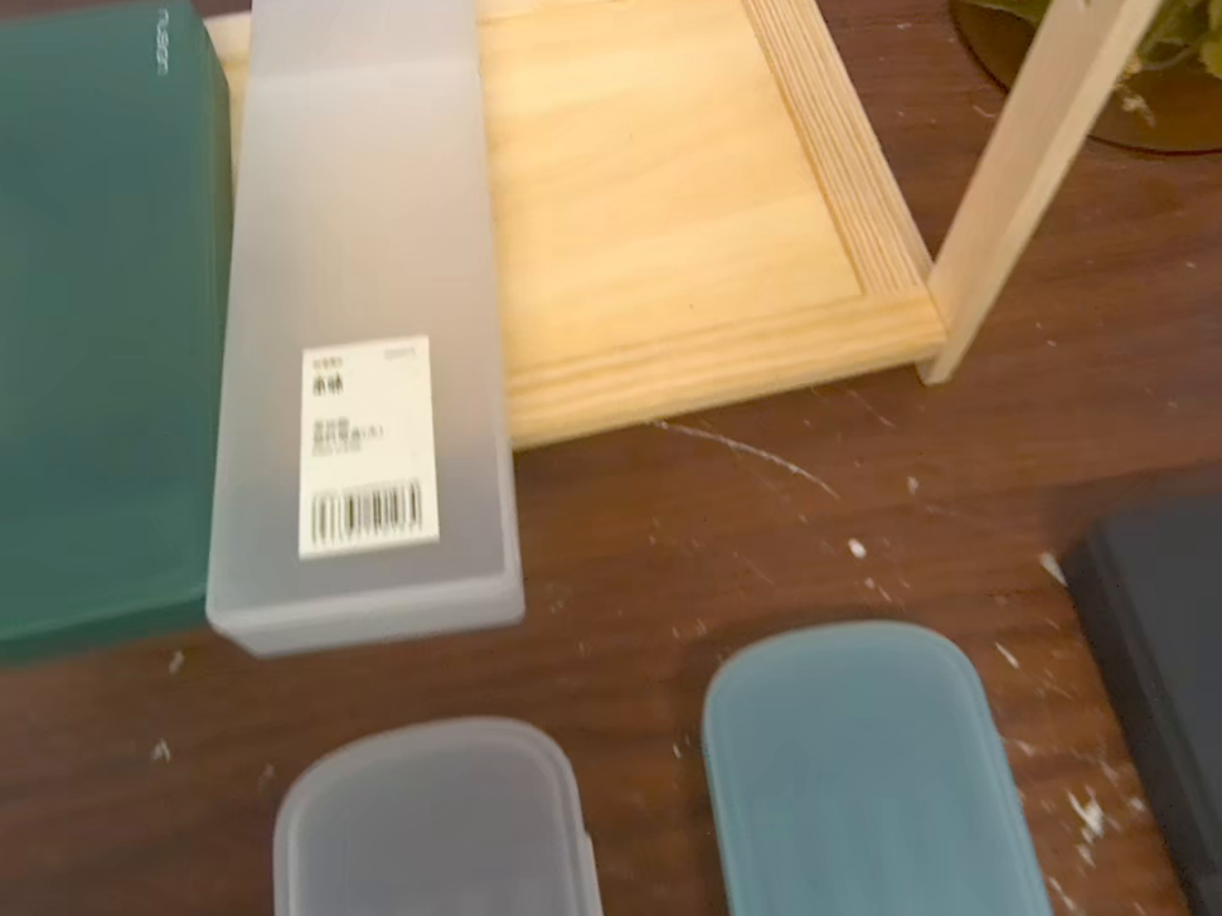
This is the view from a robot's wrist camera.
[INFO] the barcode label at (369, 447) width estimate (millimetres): 33
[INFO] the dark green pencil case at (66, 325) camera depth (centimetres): 22.2
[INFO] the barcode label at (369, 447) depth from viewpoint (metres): 0.208
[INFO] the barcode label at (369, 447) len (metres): 0.054
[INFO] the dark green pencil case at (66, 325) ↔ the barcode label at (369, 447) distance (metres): 0.091
